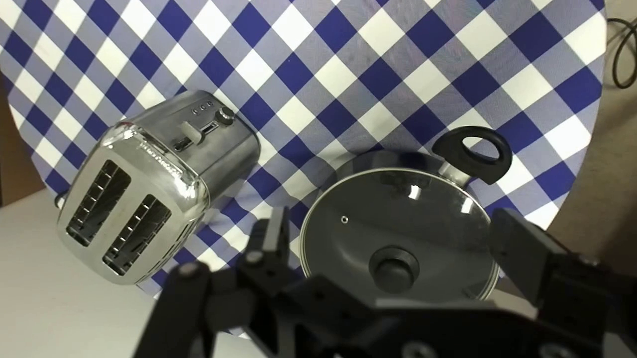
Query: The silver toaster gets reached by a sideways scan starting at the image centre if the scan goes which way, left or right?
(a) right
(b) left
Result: b
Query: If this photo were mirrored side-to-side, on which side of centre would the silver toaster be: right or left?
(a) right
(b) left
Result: a
